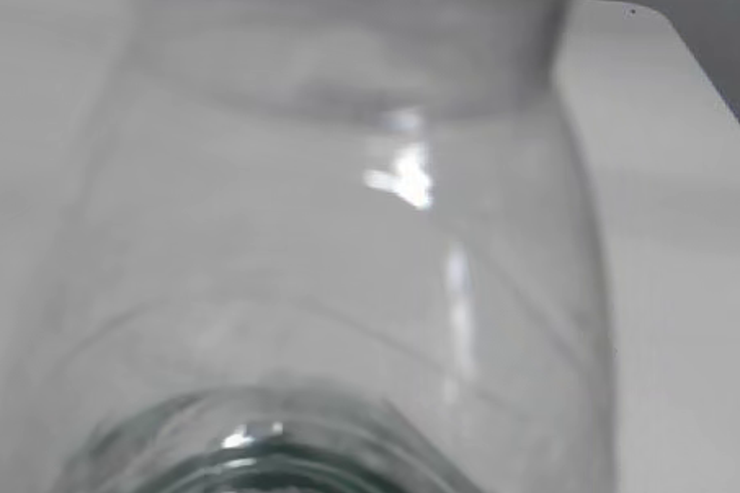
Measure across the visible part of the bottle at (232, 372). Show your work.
Physical span ≈ 19.7 cm
Edge pixels: (8, 372), (610, 372)
Apparent span = 610 − 8 = 602 px
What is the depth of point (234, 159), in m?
0.367
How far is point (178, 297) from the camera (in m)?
0.290
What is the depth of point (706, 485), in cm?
22.3
